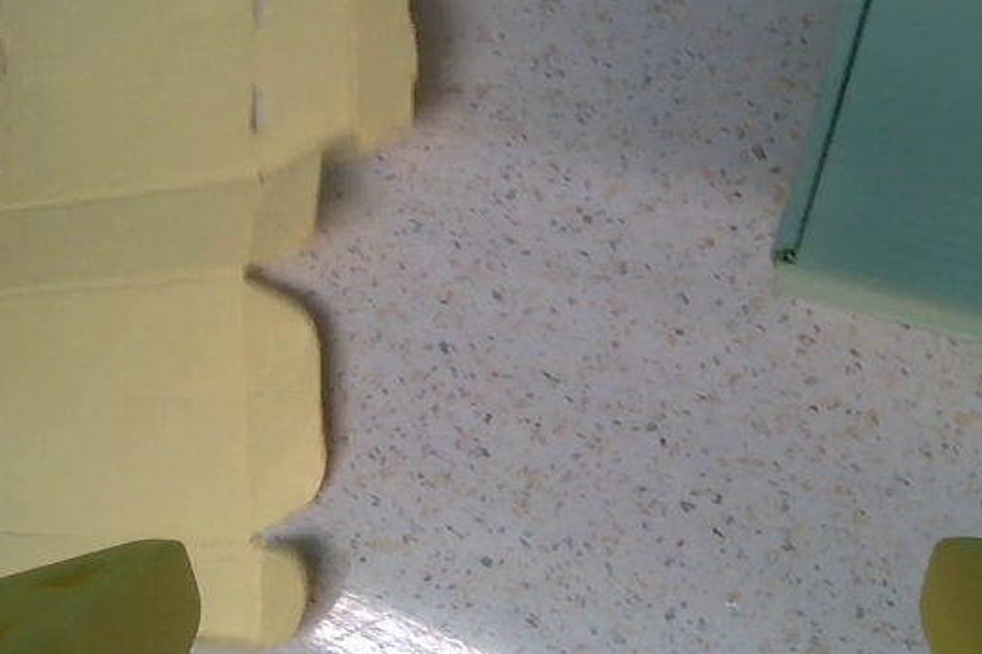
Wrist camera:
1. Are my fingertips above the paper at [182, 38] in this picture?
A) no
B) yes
A) no
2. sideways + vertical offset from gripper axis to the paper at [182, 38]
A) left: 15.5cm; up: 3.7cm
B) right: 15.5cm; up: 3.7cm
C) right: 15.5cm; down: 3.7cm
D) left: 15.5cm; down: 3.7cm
A) left: 15.5cm; up: 3.7cm
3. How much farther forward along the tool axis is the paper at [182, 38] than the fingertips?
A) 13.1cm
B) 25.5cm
B) 25.5cm
